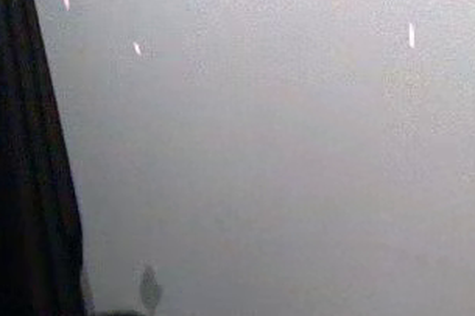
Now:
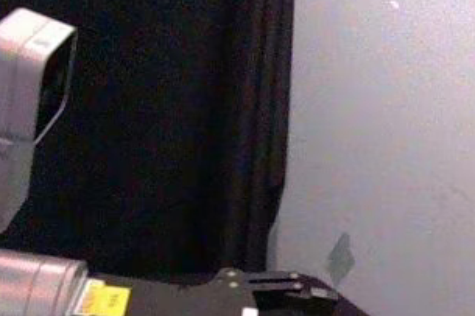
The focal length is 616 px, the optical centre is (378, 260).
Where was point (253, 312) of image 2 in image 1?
out of view
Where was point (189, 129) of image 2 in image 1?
out of view
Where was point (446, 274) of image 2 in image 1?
[238, 288]
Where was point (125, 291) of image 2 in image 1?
out of view
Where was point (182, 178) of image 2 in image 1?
out of view
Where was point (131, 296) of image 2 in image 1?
out of view
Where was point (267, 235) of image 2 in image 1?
[77, 284]
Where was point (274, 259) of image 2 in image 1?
[91, 304]
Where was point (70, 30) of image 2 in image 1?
out of view
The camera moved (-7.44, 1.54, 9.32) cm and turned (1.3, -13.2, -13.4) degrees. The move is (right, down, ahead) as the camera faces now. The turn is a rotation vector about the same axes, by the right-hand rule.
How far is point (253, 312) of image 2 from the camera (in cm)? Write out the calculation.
In image 1: out of view, so can't triangulate
Estimated depth ≈ 35.8 cm
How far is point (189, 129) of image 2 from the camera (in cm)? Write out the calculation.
In image 1: out of view, so can't triangulate
Estimated depth ≈ 96.1 cm
